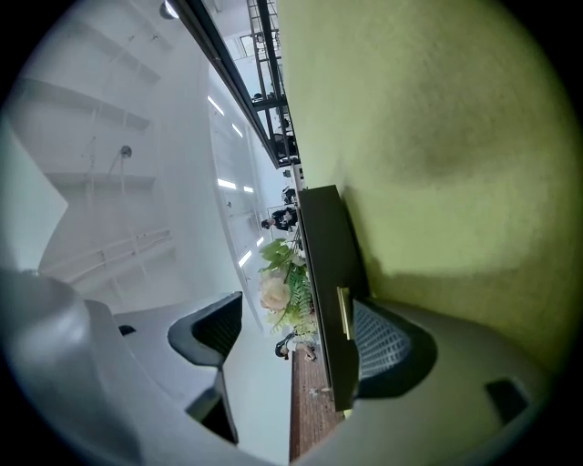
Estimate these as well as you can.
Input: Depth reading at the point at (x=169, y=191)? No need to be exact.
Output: about 207 cm
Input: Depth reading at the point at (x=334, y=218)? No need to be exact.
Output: about 11 cm
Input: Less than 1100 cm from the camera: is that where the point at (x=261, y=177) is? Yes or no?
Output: yes
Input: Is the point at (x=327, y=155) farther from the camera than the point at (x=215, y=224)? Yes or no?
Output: no
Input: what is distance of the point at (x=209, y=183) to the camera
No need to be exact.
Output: about 211 cm
